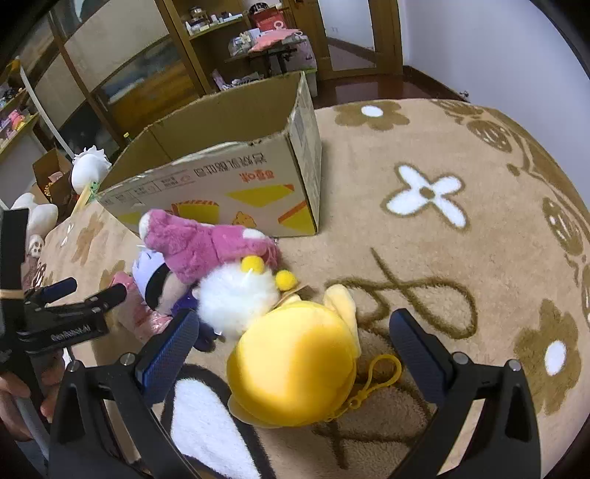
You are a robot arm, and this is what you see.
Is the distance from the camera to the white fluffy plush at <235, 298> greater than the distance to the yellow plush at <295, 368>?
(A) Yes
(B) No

A

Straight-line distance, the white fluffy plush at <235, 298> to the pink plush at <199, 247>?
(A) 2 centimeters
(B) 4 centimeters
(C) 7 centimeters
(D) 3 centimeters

B

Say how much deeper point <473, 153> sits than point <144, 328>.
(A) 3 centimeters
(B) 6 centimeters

A

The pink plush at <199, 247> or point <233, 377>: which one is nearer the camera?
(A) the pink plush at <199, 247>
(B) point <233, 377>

B

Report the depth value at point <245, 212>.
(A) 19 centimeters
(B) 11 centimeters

A

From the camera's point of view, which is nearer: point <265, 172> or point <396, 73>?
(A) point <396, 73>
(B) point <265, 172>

B

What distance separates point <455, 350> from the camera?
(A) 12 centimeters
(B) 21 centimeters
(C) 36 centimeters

A

